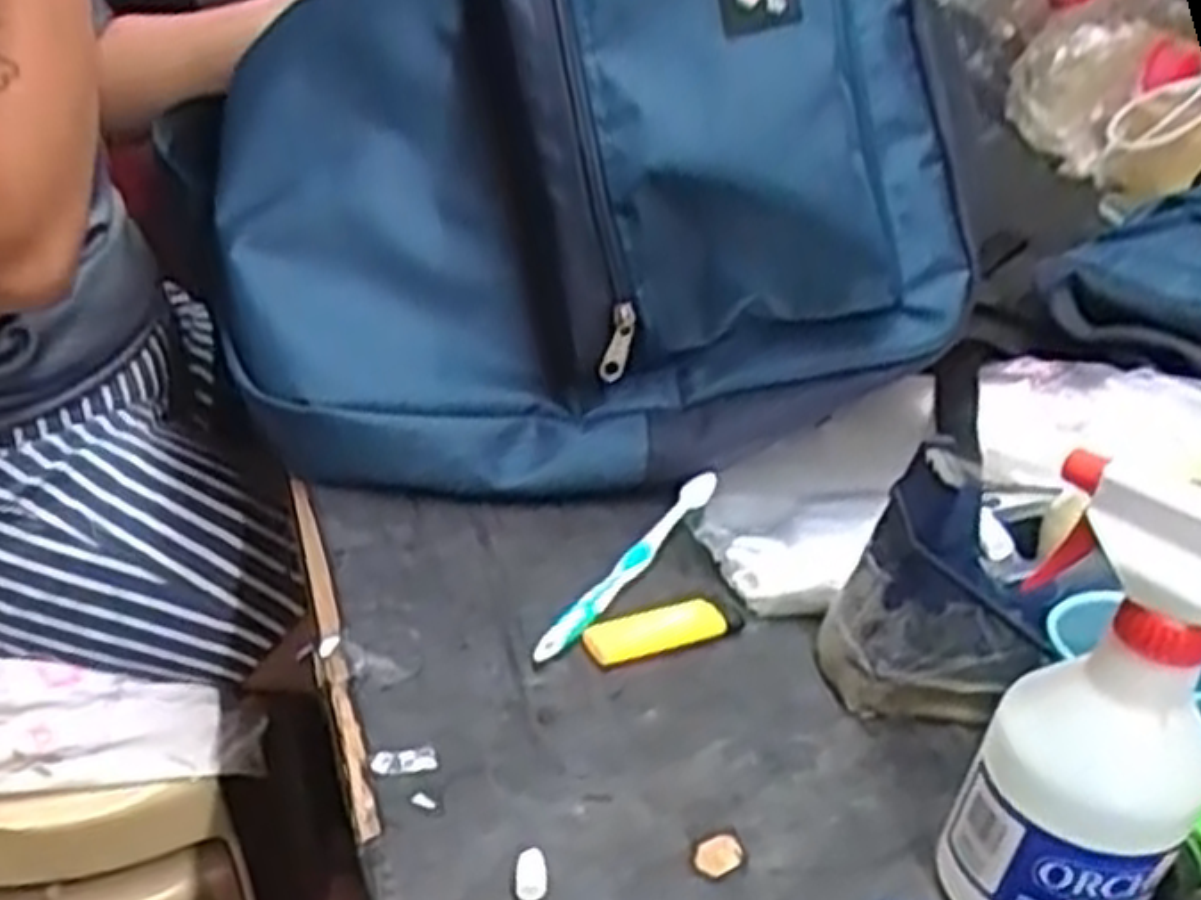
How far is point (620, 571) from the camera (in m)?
0.665
